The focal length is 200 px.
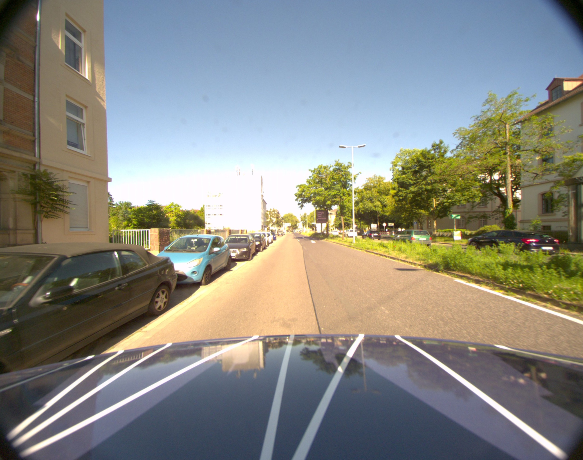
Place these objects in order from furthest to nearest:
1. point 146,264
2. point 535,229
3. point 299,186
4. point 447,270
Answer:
point 299,186, point 535,229, point 447,270, point 146,264

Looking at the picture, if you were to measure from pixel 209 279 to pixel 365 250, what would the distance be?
10.4m

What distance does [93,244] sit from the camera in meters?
10.3

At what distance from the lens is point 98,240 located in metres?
10.5

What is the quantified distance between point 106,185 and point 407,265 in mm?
15365

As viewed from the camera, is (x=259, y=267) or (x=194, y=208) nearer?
(x=259, y=267)

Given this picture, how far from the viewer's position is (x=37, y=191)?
803 centimetres

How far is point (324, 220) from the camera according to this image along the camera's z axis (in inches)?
1634

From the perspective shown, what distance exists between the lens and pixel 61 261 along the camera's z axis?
268cm

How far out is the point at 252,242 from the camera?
39.1 ft

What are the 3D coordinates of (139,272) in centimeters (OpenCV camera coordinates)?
(-269, 70, 359)

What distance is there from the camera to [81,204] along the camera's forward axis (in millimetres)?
9870

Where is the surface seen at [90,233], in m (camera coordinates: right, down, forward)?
(-9.97, 0.06, 10.09)

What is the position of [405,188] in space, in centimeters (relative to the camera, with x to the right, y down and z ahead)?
(1607, -624, 2914)

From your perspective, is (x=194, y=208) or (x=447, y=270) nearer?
(x=447, y=270)

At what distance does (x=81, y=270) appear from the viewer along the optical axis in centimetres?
271

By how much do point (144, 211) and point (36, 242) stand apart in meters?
25.1

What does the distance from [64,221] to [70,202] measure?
38.4 inches

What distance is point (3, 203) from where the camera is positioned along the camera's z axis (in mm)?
7339

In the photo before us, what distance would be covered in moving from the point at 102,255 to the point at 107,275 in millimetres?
422

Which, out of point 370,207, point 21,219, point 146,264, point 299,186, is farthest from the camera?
point 370,207

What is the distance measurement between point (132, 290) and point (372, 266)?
820 cm

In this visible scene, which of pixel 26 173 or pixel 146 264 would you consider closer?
pixel 146 264
